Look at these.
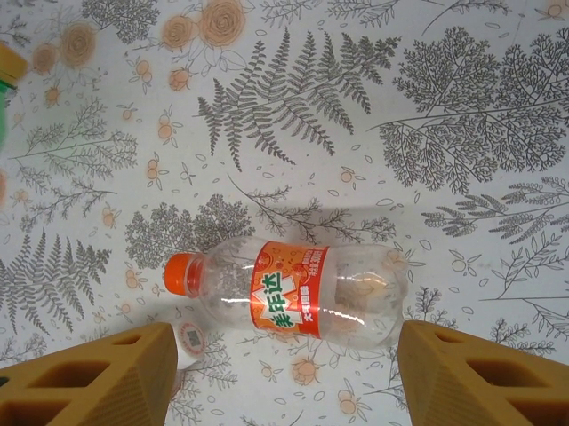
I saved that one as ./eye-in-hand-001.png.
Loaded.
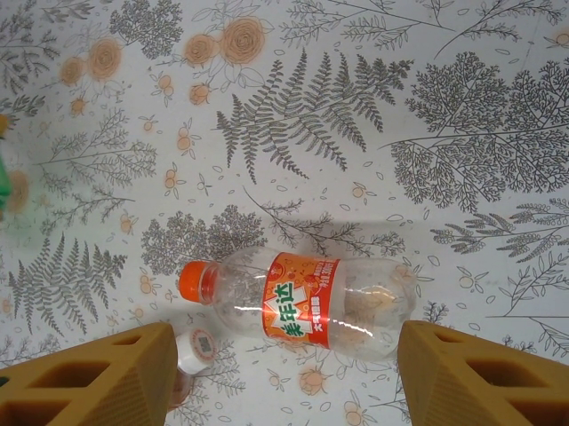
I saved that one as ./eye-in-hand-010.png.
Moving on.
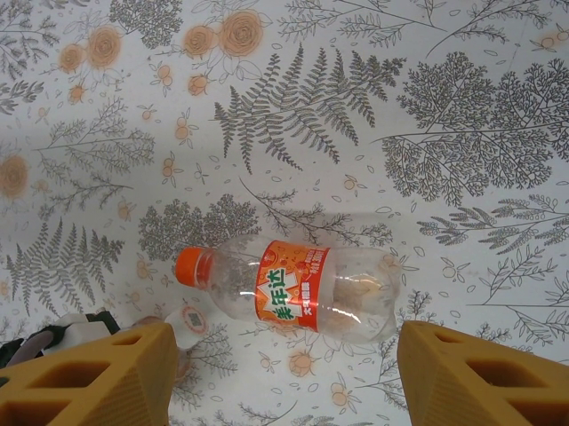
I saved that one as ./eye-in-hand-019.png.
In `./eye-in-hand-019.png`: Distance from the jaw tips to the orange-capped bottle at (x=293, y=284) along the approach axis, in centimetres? 10.6 cm
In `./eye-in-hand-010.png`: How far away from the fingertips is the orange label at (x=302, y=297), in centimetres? 11.4 cm
